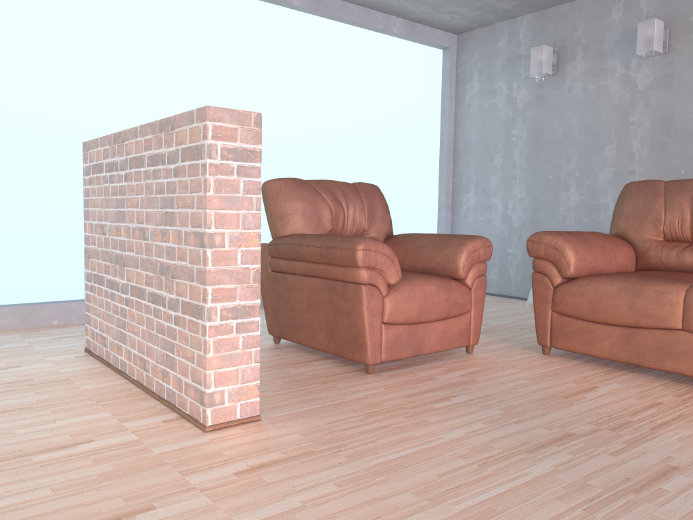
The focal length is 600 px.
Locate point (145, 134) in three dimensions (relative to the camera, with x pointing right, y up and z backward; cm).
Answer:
(-78, 49, -232)

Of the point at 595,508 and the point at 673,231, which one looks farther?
the point at 673,231

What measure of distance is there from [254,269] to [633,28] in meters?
3.86

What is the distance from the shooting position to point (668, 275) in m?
2.89

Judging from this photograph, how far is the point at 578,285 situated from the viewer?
298cm

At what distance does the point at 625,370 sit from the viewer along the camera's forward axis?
288 centimetres

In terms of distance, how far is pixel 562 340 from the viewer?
10.1 ft

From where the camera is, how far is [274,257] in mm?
3157

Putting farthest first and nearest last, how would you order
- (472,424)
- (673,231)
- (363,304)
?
(673,231) → (363,304) → (472,424)

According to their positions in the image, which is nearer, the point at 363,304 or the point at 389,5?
the point at 363,304

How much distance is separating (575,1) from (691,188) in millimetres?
2265

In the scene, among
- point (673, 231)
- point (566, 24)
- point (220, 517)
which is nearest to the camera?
point (220, 517)

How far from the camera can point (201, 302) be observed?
6.47 ft

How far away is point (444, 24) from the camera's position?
215 inches

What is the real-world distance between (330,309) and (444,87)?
12.1 feet

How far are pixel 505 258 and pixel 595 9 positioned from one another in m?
2.14

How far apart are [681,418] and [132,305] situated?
2171 millimetres

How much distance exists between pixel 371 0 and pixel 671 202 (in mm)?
2875

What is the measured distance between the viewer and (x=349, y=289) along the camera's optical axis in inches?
106

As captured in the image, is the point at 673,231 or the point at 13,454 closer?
the point at 13,454

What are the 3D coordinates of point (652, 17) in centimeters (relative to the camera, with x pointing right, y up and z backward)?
(222, 176, -436)

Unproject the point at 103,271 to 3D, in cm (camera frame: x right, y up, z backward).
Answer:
(-113, -5, -279)

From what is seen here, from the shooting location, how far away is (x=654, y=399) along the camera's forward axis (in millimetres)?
2431
